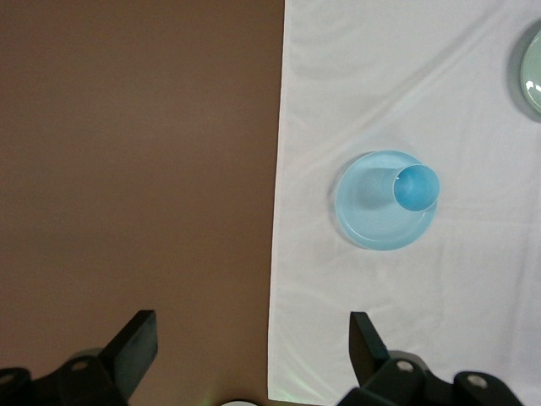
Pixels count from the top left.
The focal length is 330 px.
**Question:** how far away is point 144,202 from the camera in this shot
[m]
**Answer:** 0.624 metres.

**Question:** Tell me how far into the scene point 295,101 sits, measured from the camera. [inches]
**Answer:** 23.1 inches.

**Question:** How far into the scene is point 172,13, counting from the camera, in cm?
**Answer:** 56.9 centimetres.

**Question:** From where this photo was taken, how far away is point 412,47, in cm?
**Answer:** 56.6 centimetres.

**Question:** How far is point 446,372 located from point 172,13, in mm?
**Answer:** 862 millimetres.

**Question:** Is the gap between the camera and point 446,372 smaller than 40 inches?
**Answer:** Yes.

